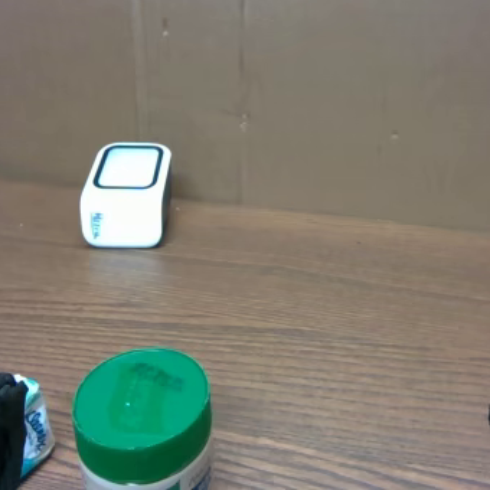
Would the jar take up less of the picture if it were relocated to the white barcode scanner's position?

yes

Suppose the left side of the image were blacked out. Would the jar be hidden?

yes

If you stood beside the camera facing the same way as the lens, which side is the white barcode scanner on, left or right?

left

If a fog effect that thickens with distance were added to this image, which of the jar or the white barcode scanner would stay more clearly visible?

the jar

